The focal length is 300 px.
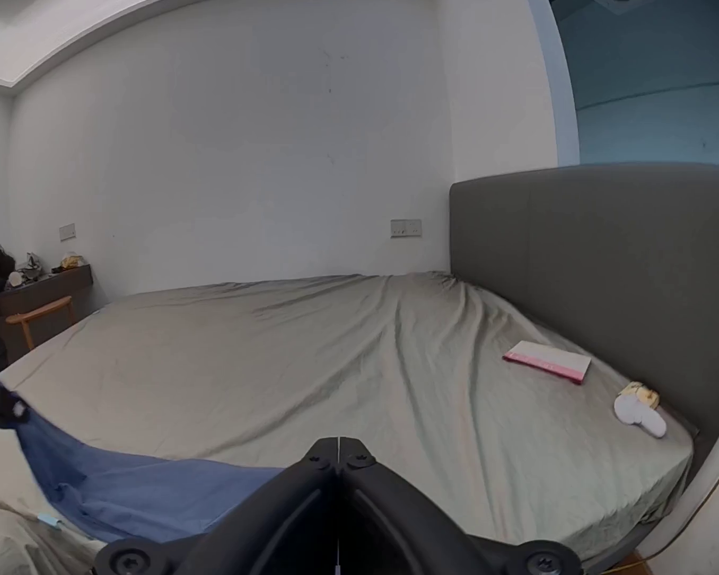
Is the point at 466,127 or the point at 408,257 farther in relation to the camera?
the point at 408,257

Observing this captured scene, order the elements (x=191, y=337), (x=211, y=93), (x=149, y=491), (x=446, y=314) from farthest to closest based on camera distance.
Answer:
(x=211, y=93), (x=446, y=314), (x=191, y=337), (x=149, y=491)

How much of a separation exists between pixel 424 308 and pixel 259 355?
60.9 cm

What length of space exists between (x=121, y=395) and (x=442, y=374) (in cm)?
76.3

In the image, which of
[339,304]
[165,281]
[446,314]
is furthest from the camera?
[165,281]

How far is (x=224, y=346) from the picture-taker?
2.653 ft

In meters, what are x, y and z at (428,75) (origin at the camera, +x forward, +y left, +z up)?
(1.431, -0.407, 1.213)

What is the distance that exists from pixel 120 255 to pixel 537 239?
210.8 centimetres

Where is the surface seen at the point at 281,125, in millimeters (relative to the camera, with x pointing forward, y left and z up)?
(1420, 394, 862)

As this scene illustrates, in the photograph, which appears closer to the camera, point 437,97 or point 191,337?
point 191,337

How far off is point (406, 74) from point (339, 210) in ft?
2.89

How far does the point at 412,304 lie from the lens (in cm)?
112.7

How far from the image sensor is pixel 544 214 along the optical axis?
81.5cm

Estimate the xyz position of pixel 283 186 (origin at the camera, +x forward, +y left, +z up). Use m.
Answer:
(1.499, 0.392, 0.538)

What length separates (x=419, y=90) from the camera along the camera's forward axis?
144.9cm

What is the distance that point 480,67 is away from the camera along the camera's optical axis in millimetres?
1093

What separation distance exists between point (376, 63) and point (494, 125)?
76.9 cm

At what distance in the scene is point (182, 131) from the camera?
4.412 ft

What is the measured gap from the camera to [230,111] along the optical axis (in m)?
1.36

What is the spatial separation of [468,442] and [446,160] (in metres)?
1.51

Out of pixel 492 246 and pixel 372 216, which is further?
pixel 372 216

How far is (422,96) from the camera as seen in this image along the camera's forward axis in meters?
1.46

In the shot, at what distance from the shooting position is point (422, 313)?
102.9 cm
